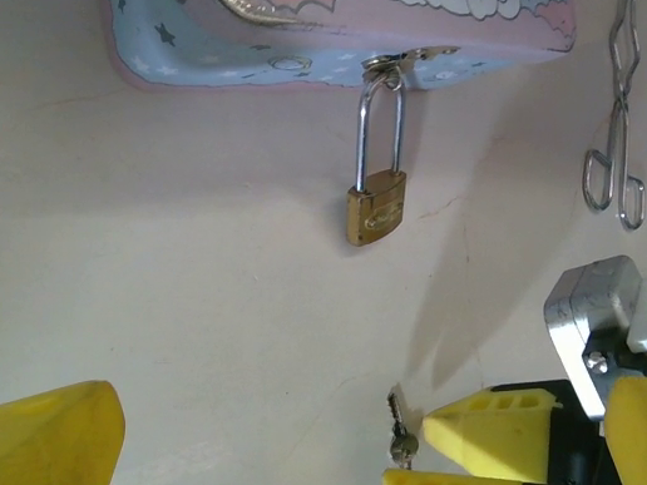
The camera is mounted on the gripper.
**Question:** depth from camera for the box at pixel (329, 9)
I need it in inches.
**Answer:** Around 4.8 inches.

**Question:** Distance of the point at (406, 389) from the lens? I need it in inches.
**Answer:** About 9.6 inches.

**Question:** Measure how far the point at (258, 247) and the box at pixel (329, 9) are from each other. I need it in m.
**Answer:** approx 0.098 metres

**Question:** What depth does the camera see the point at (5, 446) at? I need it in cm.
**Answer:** That's 7.2 centimetres.

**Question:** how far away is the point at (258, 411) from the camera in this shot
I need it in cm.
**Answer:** Looks like 19.4 centimetres.

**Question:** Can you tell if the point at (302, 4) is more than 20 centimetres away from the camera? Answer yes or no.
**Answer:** no

